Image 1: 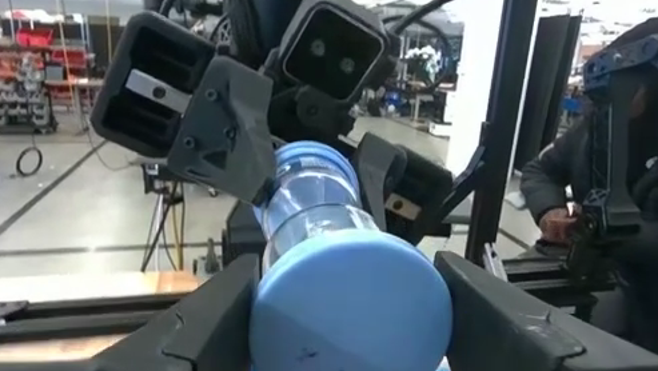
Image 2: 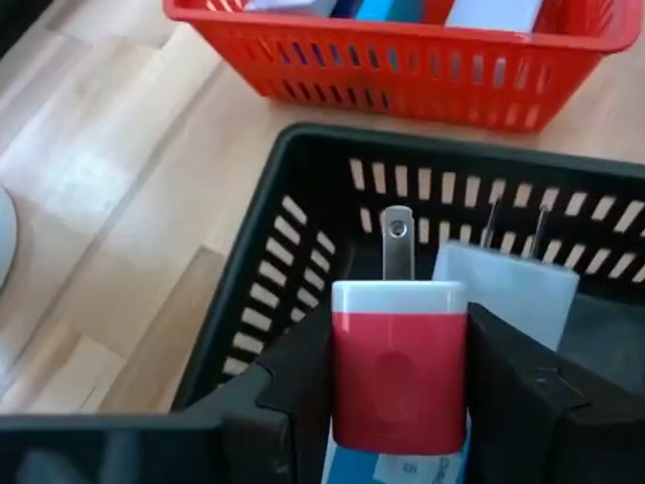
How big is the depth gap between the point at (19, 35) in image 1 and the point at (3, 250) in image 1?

roughly 1.81 m

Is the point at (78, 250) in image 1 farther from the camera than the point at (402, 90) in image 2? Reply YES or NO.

YES

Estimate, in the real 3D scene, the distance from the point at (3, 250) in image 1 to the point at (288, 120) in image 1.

roughly 3.04 m

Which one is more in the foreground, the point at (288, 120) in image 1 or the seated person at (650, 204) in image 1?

the point at (288, 120) in image 1

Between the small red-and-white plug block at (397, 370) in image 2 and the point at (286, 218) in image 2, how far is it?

roughly 0.06 m

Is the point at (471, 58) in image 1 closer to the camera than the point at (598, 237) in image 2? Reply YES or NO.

NO

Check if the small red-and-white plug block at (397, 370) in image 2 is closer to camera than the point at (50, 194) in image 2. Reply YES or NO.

YES

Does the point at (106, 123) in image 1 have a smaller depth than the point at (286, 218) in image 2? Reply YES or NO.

NO

